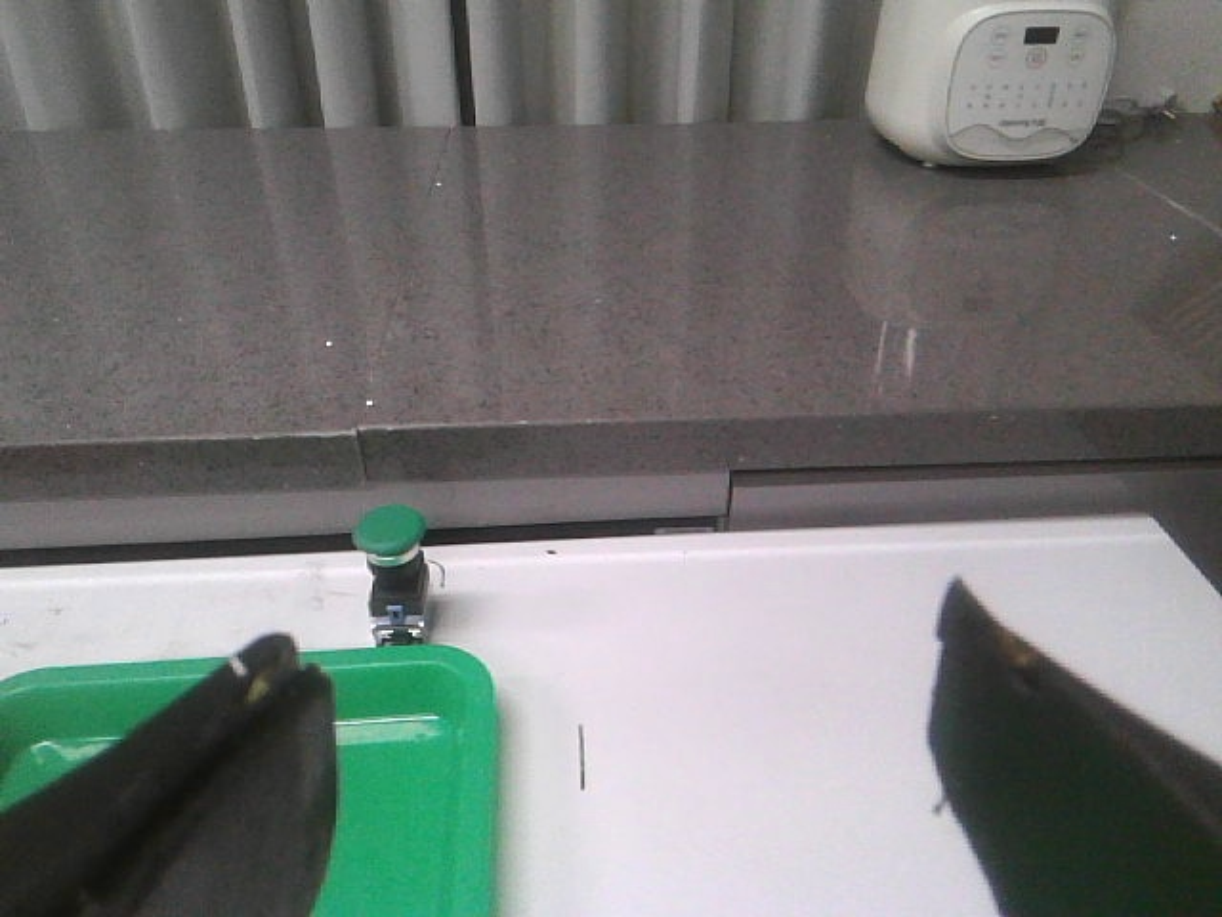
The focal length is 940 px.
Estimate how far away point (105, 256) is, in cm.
76.8
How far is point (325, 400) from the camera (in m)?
0.581
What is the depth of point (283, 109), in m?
1.087
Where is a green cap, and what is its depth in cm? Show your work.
Pixel: (392, 530)
Opposite edges: (354, 531), (424, 531)
Apparent span = 424 - 354 = 70 px
Real span ≈ 3.8 cm
Distance from the camera = focal length * real span / apparent span = 940 * 3.8 / 70 = 51.0 cm
